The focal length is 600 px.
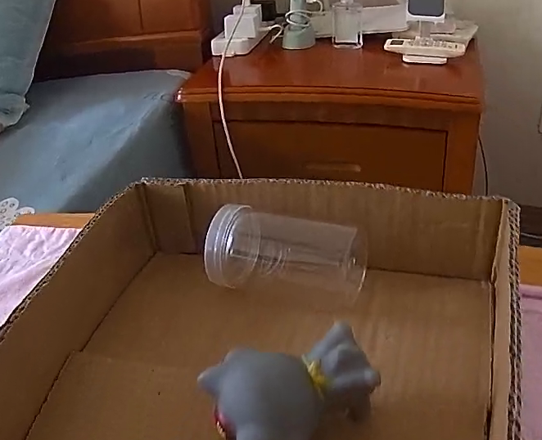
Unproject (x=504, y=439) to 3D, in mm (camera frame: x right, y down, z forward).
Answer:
(86, 79, 203)

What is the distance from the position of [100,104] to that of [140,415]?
2.641ft

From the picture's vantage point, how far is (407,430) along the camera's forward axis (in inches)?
10.96

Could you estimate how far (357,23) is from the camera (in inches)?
42.89

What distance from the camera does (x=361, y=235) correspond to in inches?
14.15

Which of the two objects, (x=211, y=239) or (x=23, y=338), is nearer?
(x=23, y=338)

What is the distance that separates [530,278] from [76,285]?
0.301m

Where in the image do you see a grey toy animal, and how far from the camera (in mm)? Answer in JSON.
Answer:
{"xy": [286, 397], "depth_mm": 257}

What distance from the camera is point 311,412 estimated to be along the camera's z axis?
0.258 metres

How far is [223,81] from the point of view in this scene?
98.0 cm

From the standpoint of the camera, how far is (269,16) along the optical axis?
1164 mm

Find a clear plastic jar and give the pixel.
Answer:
[286, 258]

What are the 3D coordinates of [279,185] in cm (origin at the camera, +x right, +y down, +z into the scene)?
(0.5, -2.2, 39.2)

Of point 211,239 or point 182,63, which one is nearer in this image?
point 211,239

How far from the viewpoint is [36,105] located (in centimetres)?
107.9

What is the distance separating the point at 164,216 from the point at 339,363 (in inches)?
8.19

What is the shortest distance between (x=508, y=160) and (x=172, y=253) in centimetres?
106.8

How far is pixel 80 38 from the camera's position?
1178mm

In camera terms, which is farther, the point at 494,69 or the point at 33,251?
the point at 494,69
